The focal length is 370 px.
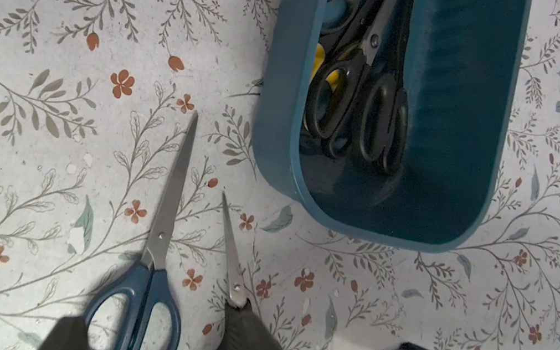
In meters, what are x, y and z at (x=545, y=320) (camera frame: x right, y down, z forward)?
(0.228, 0.118, 0.441)

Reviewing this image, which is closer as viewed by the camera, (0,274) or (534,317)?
(0,274)

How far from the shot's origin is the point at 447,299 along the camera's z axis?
0.375 metres

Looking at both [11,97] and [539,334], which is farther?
[539,334]

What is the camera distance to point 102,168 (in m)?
0.208

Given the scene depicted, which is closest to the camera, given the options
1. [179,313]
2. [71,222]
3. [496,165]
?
[71,222]

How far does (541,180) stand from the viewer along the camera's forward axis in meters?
0.418

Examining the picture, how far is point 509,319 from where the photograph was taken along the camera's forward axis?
0.417m

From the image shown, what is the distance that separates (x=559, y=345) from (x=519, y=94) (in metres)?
0.227

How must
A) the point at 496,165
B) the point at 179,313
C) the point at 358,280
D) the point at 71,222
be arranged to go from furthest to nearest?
1. the point at 358,280
2. the point at 496,165
3. the point at 179,313
4. the point at 71,222

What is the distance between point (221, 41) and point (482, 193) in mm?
197

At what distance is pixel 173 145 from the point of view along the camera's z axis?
0.230m

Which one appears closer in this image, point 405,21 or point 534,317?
point 405,21

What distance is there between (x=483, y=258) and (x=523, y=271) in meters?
0.052

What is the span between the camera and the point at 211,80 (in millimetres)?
238

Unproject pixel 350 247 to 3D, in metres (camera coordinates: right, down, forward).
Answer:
(0.047, 0.049, 0.315)

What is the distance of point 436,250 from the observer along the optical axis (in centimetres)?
27.2

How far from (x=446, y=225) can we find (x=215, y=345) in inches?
6.77

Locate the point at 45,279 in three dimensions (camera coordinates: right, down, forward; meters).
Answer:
(-0.137, 0.060, 0.200)

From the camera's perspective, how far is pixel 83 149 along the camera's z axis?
200 millimetres

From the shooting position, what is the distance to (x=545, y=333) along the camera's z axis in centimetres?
44.4

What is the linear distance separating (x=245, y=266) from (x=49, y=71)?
0.176 m

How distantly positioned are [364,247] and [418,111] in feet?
0.361
